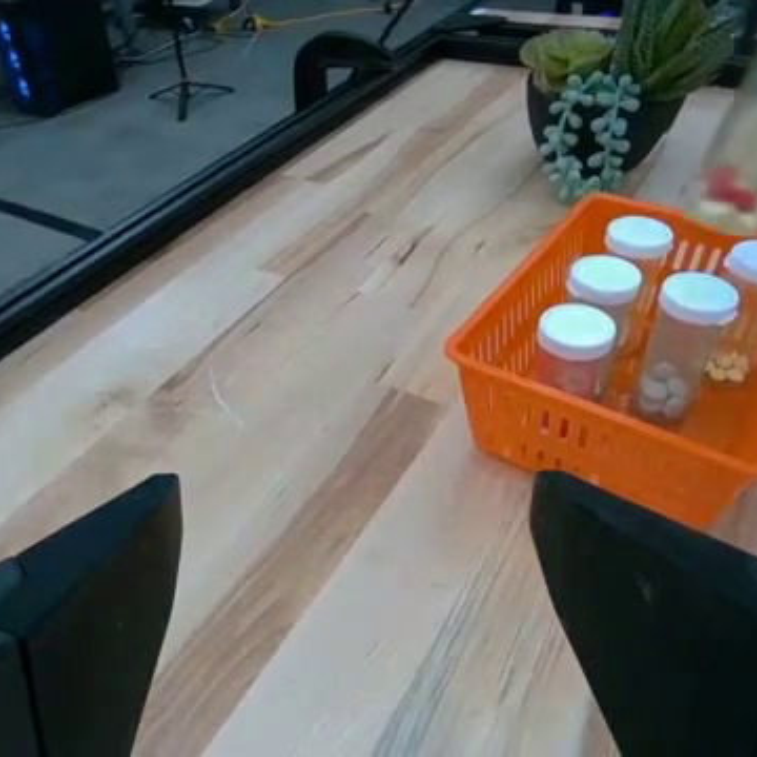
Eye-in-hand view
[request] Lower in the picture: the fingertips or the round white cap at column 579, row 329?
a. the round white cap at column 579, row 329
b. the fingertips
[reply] b.
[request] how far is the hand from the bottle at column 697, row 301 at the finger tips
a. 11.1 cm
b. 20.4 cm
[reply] b.
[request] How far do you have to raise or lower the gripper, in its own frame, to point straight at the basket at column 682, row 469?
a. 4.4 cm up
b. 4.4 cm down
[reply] b.
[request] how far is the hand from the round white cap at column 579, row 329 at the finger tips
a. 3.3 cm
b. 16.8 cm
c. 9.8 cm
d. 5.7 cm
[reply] b.
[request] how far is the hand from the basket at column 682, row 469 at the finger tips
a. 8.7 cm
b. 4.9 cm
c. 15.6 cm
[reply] c.
